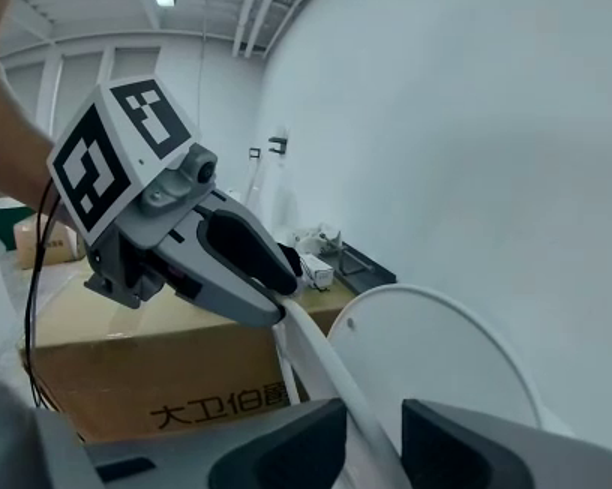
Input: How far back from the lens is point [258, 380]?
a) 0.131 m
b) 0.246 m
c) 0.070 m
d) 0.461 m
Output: d
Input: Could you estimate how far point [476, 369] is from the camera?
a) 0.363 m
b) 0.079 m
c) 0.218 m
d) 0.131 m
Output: d
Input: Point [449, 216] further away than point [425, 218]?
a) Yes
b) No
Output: b
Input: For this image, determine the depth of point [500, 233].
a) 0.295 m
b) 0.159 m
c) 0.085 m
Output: a
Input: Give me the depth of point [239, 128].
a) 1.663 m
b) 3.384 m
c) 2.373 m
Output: b
